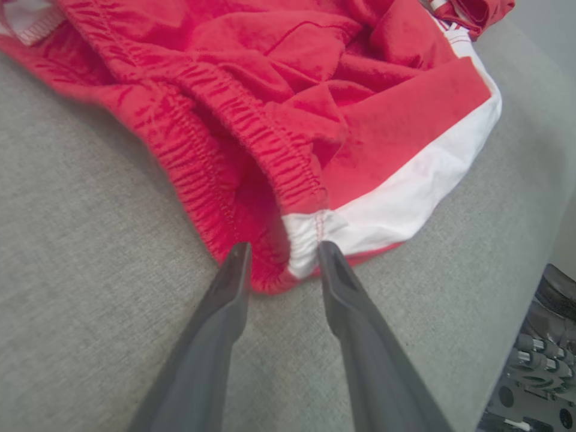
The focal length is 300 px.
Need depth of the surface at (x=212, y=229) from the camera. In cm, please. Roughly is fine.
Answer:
11
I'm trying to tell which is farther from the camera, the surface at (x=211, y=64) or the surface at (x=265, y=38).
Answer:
surface at (x=265, y=38)
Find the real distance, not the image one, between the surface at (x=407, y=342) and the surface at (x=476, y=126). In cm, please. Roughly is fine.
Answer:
13
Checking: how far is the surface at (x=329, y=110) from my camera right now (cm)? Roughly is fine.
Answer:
12
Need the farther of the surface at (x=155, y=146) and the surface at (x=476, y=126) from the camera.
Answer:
surface at (x=476, y=126)
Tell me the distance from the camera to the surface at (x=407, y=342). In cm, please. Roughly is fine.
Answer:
13
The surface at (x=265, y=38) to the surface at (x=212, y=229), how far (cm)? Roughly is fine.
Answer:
10
